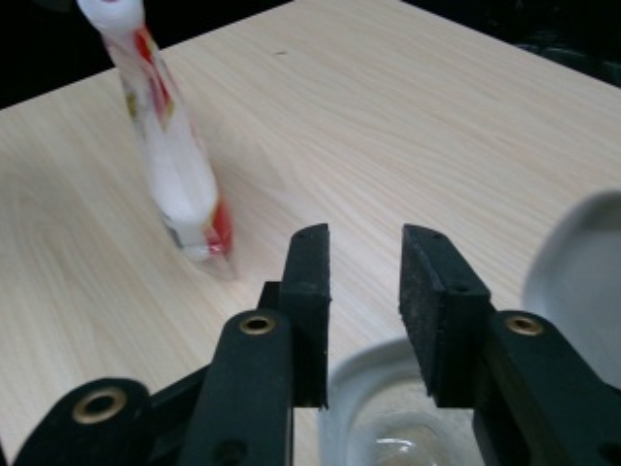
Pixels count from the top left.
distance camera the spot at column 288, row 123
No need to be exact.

0.41 meters.

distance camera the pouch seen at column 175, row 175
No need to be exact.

0.24 meters.

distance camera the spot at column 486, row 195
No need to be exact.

0.34 meters.

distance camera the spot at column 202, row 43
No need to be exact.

0.53 meters.

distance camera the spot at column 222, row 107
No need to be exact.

0.43 meters.

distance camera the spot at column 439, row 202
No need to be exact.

0.34 meters.

